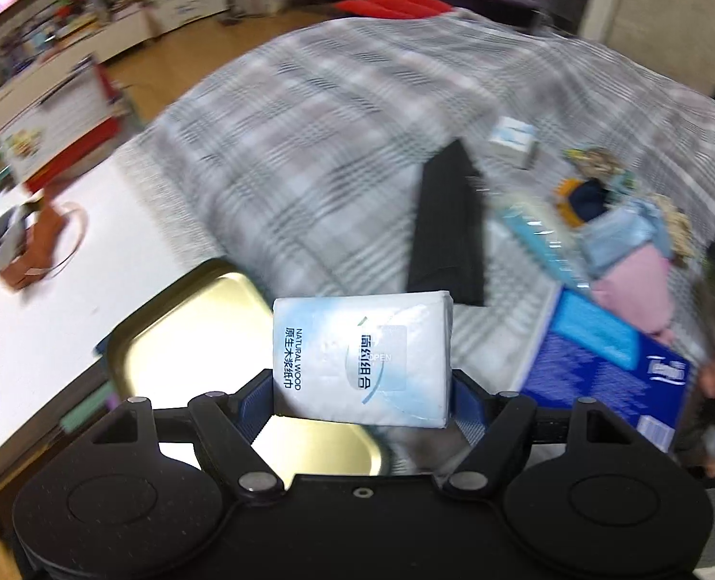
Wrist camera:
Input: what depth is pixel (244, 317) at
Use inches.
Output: 14.9
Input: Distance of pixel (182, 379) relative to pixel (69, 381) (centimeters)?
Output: 19.6
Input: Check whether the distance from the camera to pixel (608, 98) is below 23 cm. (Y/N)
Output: N
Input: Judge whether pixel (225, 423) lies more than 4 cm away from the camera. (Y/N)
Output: Y
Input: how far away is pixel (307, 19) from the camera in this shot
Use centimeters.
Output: 167.4
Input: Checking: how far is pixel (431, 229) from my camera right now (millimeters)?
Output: 302
